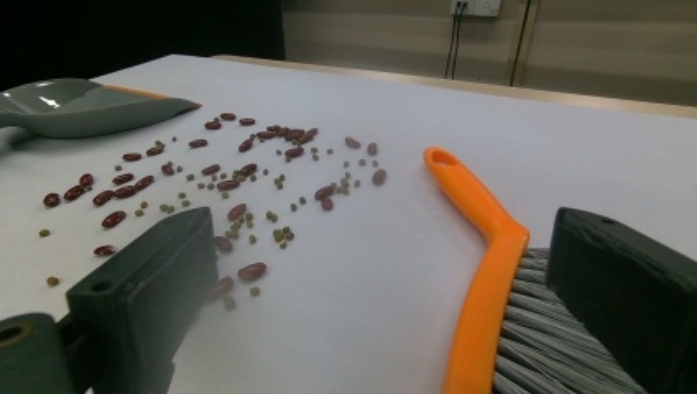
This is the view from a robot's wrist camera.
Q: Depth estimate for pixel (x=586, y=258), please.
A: 7.1 centimeters
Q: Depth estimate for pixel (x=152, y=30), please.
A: 110.2 centimeters
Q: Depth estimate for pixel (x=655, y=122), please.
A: 31.4 centimeters
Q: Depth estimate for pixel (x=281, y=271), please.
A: 18.9 centimeters
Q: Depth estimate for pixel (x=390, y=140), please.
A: 31.1 centimeters
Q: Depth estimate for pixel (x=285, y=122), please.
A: 35.6 centimeters
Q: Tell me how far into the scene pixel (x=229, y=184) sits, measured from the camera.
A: 25.8 centimeters
